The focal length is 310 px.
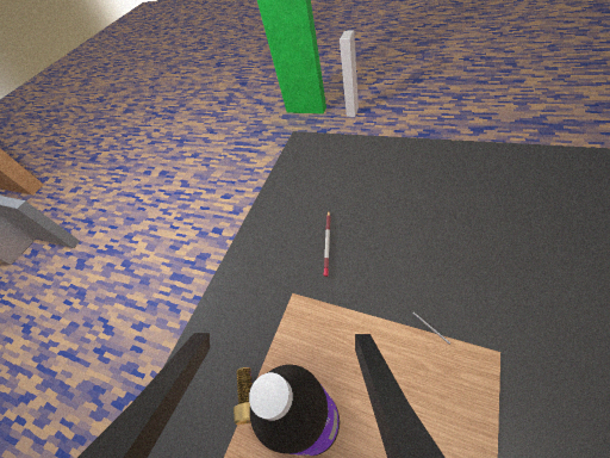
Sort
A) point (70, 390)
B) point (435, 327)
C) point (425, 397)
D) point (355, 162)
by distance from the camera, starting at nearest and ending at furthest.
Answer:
point (425, 397) < point (435, 327) < point (355, 162) < point (70, 390)

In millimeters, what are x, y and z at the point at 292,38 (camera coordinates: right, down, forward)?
(-72, -1087, 1758)

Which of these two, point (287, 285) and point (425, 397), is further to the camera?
point (287, 285)

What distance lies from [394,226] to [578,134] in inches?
66.87

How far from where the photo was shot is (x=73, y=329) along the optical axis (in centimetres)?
144.3

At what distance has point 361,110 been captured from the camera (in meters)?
2.044

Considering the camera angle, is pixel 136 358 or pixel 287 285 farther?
pixel 136 358

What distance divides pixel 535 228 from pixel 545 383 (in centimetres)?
22.5

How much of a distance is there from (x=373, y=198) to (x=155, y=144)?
2181 millimetres

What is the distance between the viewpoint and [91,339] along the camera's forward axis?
139.4cm

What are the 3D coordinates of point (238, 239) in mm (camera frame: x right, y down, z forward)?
(-122, 19, 566)

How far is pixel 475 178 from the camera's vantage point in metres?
0.546

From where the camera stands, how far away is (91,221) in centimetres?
189.0

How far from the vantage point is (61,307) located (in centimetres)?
153.7

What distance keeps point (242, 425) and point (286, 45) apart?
1937mm

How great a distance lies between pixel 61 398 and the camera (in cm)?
125.5

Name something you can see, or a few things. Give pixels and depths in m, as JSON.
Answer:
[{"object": "bolt", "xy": [243, 396], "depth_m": 0.381}, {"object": "bottle", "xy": [298, 415], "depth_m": 0.241}, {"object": "pen", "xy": [327, 246], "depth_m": 0.511}]

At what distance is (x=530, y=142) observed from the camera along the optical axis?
1.597m
